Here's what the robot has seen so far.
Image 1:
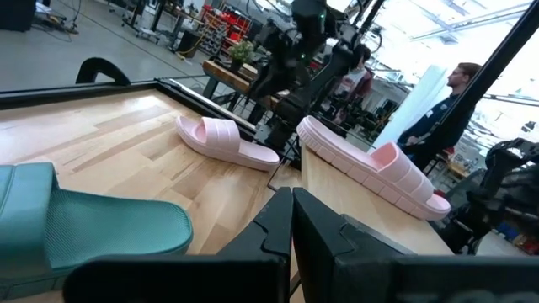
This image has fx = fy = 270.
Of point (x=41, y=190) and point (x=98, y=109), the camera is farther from point (x=98, y=109).
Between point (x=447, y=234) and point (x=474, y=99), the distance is 41.8 cm.
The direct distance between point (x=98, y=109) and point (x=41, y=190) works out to 31.7 cm.
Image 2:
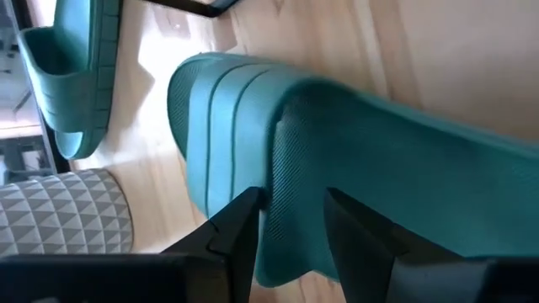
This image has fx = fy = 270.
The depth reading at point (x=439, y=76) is 11.8 cm.
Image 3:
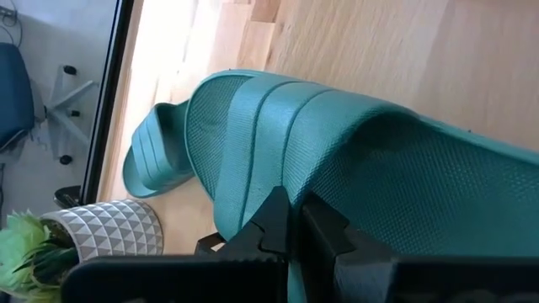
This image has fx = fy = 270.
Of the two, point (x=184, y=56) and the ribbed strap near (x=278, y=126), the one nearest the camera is the ribbed strap near (x=278, y=126).
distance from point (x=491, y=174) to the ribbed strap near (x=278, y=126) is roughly 9.5 cm
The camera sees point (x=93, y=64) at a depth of 183.6 cm.
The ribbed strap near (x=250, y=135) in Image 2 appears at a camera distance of 10.9 cm.
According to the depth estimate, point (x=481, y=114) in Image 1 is 385.9 cm from the camera.
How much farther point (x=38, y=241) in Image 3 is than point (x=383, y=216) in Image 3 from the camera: 16.8 cm.
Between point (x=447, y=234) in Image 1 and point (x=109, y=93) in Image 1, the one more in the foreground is point (x=109, y=93) in Image 1.
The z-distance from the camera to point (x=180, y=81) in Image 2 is 17.7 cm.
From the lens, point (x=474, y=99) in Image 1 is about 62.5 cm away.
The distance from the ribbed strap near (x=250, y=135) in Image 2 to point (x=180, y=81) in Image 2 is 9.4 cm.
